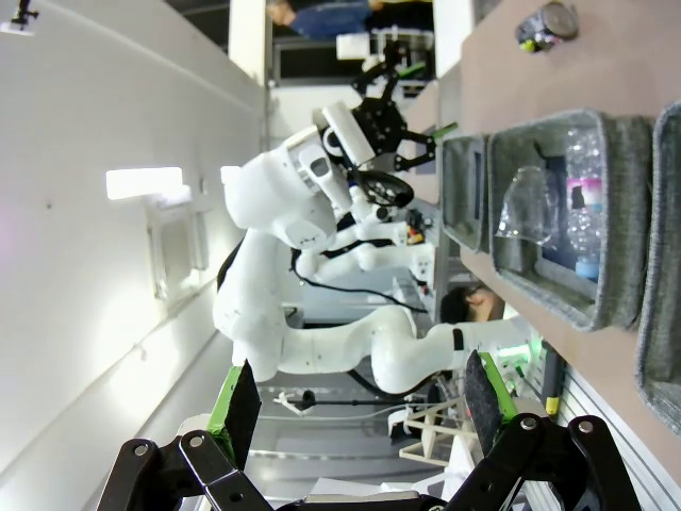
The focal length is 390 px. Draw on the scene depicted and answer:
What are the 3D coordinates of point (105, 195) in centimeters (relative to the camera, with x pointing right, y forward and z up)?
(-141.9, 205.8, 42.7)

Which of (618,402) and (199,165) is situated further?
(199,165)

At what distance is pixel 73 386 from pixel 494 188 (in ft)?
6.992

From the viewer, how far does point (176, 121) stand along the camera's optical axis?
9.812 ft

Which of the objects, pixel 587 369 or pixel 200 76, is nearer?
pixel 587 369

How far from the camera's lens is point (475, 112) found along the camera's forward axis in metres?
0.849

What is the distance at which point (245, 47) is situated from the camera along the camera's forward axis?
539.9 cm

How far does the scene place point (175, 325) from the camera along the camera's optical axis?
2907 millimetres

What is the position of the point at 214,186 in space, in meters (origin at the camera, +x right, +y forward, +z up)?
(-1.322, 3.949, 0.834)

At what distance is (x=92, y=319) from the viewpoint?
190.4cm

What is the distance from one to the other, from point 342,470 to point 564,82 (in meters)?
3.865

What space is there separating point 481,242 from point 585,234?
0.927 ft

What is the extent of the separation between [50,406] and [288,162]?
6.096 ft

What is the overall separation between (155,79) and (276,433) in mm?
3660

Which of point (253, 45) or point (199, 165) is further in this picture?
point (253, 45)

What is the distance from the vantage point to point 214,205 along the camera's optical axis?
154.86 inches

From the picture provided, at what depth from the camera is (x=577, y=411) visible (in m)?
0.633

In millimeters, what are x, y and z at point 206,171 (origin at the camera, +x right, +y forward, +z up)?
(-1334, 3720, 945)

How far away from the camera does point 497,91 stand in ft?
2.276

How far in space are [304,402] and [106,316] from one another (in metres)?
1.323

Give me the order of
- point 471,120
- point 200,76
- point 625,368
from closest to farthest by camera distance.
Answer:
point 625,368 → point 471,120 → point 200,76

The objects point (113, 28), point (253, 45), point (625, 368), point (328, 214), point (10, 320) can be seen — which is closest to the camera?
point (625, 368)

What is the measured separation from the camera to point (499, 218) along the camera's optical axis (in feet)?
1.858
